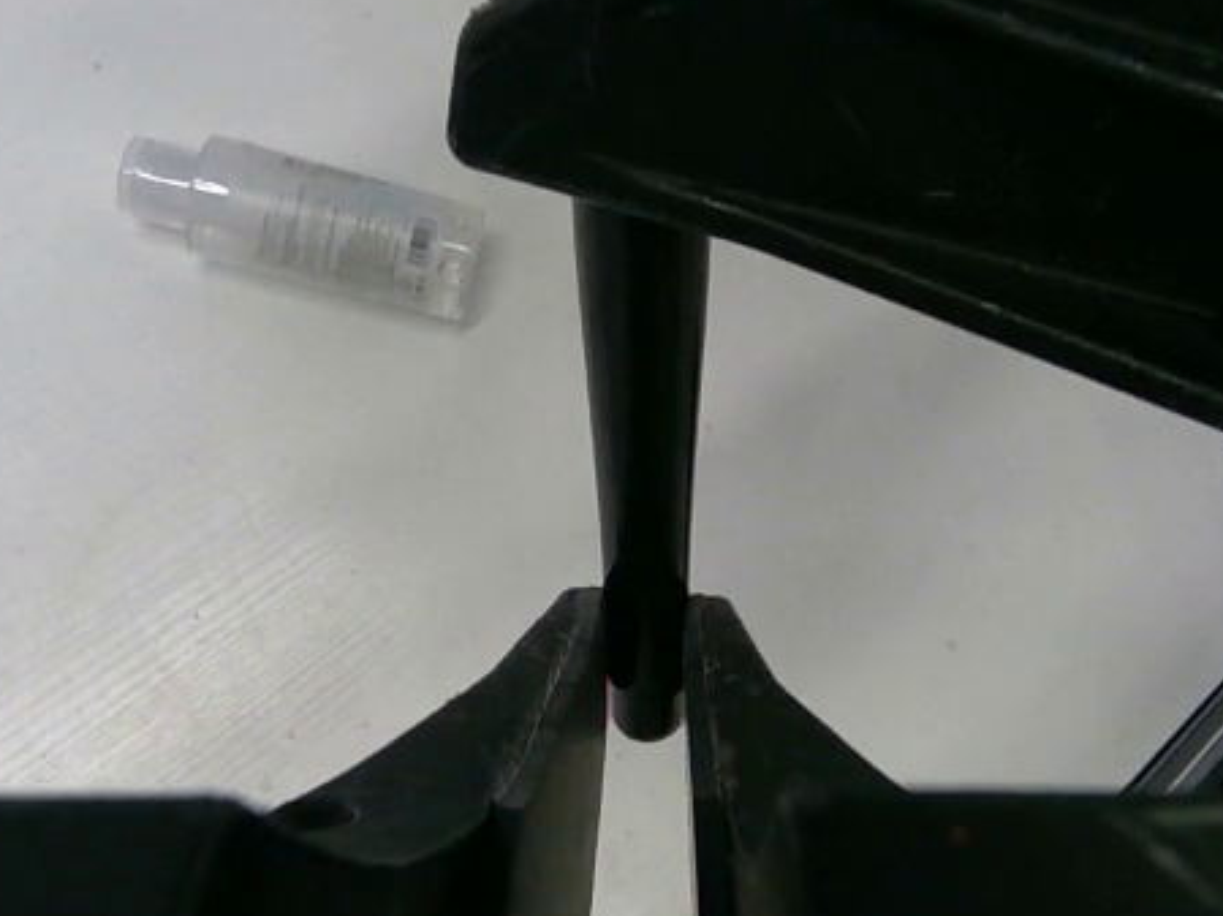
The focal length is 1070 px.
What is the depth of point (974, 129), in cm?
8.6
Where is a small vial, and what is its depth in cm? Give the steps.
Pixel: (254, 207)
Edge pixels: (121, 172), (473, 266)
Size in pixels = sqrt((473 - 121)^2 + (266 - 172)^2) = 364 px
Physical size: about 11.5 cm
Depth = focal length * physical size / size in pixels = 1070 * 11.5 / 364 = 33.8 cm
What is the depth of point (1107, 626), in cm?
44.8
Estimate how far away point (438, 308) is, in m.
0.373
